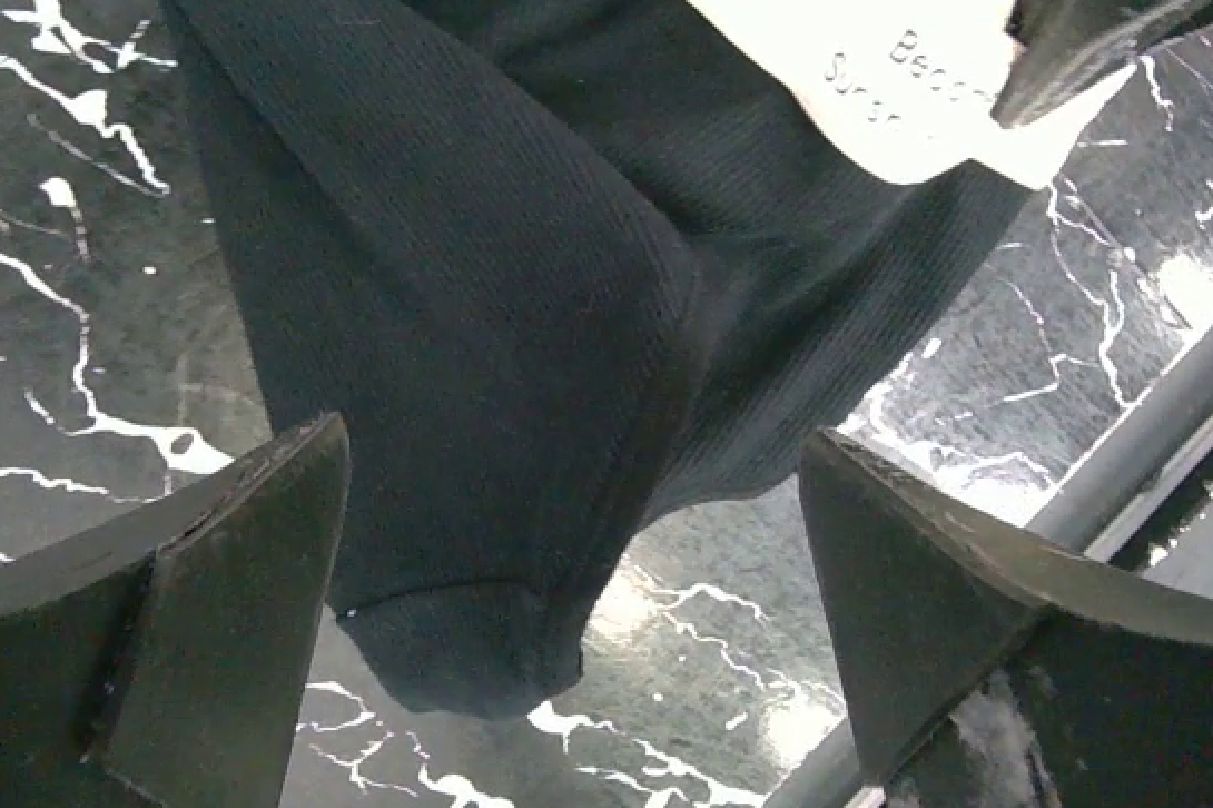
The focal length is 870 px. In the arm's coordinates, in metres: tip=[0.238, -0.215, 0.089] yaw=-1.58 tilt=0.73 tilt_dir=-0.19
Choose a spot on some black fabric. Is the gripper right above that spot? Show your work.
Black fabric: pixel (537, 237)
Spot straight below the gripper: (546, 392)
Error right in the image ≈ -0.003 m
Error up in the image ≈ 0.034 m
Image right, in the arm's axes = (cos(yaw), sin(yaw)) = (cos(-1.58), sin(-1.58)) = (-0.009, -1.000)
Image up, in the arm's axes = (-sin(yaw), cos(yaw)) = (1.000, -0.009)
Move = error right * image right + error up * image up = -0.003 * (-0.009, -1.000) + 0.034 * (1.000, -0.009) = (0.034, 0.003) m
Target = tip + move = (0.238, -0.215) + (0.034, 0.003) = (0.272, -0.212) m
Distance to move = sqrt(0.034^2 + 0.003^2) = 0.034 m
Lined up (within 0.02 m)? 0.034 >= 0.02, so no
